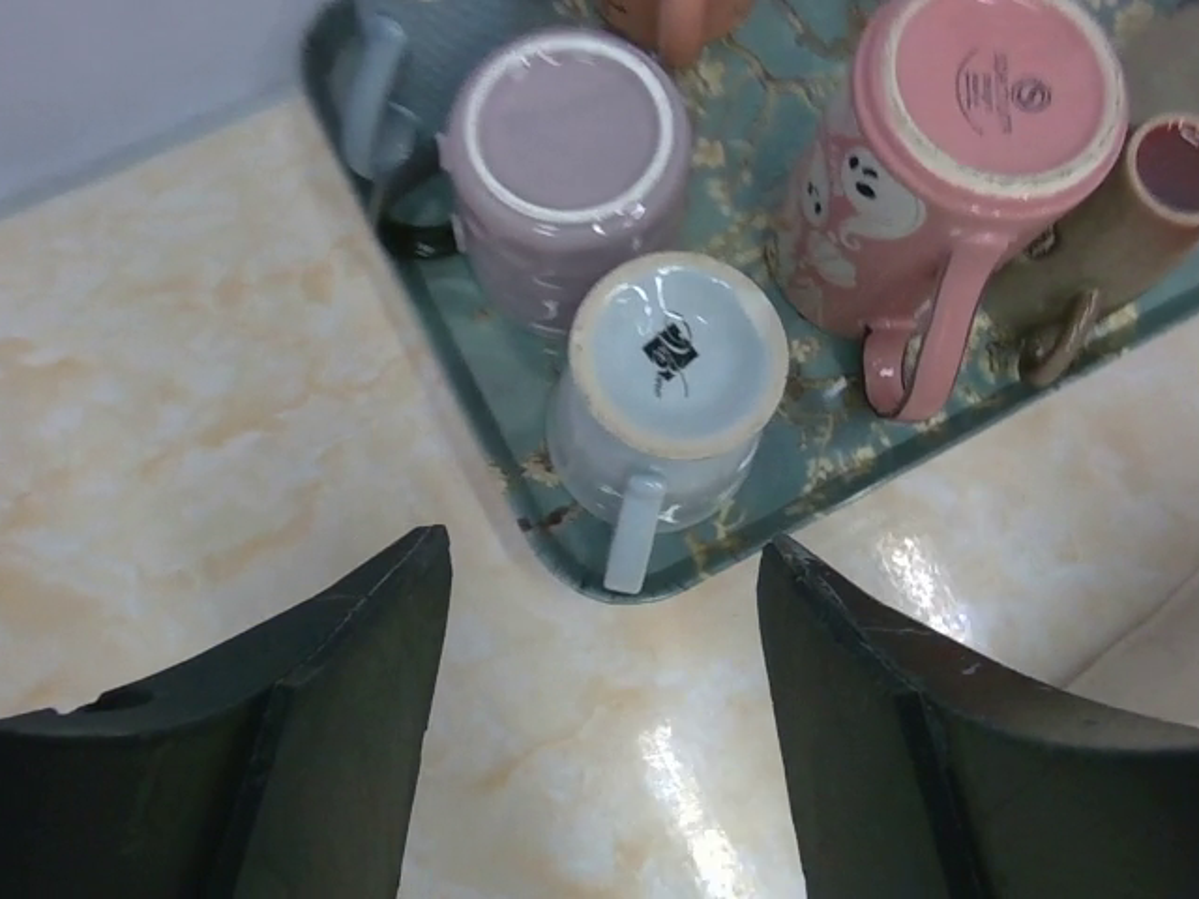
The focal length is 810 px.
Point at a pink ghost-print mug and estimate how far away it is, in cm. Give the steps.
Location: (965, 145)
Edge pixels: (831, 104), (1026, 243)
Size in pixels = √((1026 − 831)² + (243 − 104)²) = 239 px
True size ≈ 7.7 cm
Depth = focal length × true size ÷ size in pixels = 810 × 7.7 ÷ 239 = 26.1 cm
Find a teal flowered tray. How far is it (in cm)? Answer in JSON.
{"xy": [761, 83], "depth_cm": 37.4}
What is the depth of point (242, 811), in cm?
6.5
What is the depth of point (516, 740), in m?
0.314
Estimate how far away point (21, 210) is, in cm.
35.7
